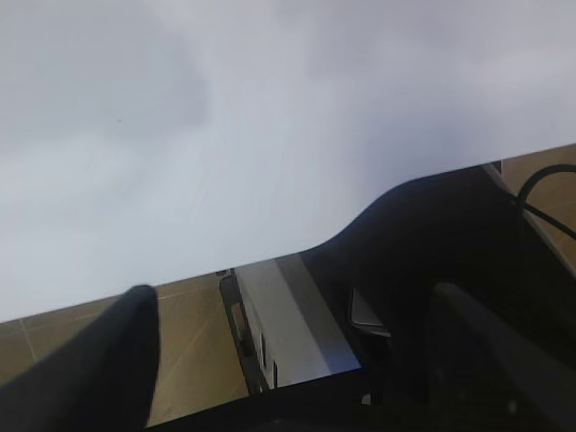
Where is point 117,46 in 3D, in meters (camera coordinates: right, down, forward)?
(-0.072, -0.072, 0.219)

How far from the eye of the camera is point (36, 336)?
3.581 ft

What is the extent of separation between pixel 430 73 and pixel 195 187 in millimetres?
125

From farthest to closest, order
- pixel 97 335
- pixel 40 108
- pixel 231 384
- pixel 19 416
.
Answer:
pixel 231 384 > pixel 40 108 > pixel 97 335 > pixel 19 416

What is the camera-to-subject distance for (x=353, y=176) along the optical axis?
0.261 meters

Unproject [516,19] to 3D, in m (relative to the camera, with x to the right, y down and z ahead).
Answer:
(0.109, -0.094, 0.249)

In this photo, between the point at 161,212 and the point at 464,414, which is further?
the point at 161,212

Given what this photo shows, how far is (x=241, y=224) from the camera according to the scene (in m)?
0.259

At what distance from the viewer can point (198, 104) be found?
0.767ft

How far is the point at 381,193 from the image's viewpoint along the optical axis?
26.9cm

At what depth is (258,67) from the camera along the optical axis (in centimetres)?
23.3

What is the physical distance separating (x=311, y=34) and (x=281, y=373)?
706 millimetres

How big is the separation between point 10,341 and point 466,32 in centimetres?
110.9

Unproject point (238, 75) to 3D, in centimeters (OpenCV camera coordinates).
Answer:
(-2.2, -6.3, 23.3)

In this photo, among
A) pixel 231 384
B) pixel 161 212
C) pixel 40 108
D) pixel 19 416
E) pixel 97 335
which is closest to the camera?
pixel 19 416

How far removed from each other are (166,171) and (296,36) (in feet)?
0.279

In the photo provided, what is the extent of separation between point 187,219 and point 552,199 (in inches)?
50.42

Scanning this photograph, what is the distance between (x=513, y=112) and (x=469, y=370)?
0.664ft

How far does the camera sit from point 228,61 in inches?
9.04

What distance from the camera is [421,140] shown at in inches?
10.30

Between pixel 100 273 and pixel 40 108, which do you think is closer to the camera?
pixel 40 108

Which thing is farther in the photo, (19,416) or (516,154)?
(516,154)

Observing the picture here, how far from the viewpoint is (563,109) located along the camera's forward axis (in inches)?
10.66
